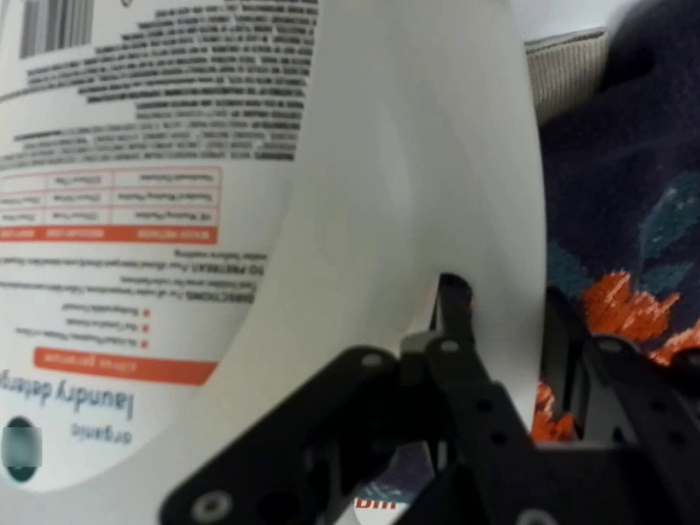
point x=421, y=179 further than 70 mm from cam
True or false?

true

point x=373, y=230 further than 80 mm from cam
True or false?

true

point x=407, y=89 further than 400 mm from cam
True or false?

false

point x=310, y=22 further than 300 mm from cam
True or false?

false

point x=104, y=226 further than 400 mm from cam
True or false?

false

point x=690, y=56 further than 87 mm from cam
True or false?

true

